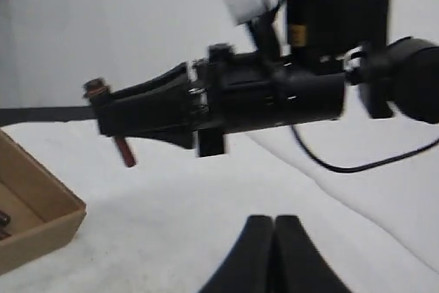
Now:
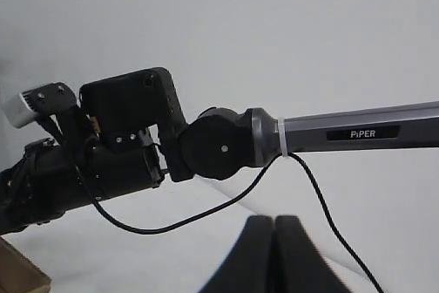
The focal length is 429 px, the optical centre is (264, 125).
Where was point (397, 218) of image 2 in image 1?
[428, 174]
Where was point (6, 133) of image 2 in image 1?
[16, 49]
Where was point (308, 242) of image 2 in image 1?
on the gripper
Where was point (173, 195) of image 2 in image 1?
hidden
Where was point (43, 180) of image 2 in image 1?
moved
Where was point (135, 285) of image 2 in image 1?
[164, 217]
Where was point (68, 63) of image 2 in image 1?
out of view
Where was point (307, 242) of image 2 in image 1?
on the gripper
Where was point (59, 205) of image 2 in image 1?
moved
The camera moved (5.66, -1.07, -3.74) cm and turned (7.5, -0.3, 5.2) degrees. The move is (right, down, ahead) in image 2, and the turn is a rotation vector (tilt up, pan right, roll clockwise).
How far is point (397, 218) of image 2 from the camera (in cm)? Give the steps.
Same point in image 1: (428, 174)
Lens distortion: small
Without the rotation = (428, 174) rotated by (-7.5, 0.3, -5.2) degrees = (441, 216)
Shift in x = 441 - 397 = 44 px
Pixels from centre = 441 - 264 = 177 px
Depth = (focal length * move right - pixels from centre * move ahead) / shift = (429 * 5.66 - 177 * (-3.74)) / 44 = (2428.14 - (-661.98)) / 44 = 3090.12 / 44 = 70.2 cm
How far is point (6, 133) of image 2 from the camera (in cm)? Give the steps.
Same point in image 1: (16, 49)
Lens distortion: small
Without the rotation = (16, 49) rotated by (-7.5, 0.3, -5.2) degrees = (18, 128)
Shift in x = 18 - 6 = 12 px
Pixels from centre = 18 - 264 = -246 px
Depth = (focal length * move right - pixels from centre * move ahead) / shift = (429 * 5.66 - (-246) * (-3.74)) / 12 = (2428.14 - 920.04) / 12 = 1508.1 / 12 = 125.7 cm
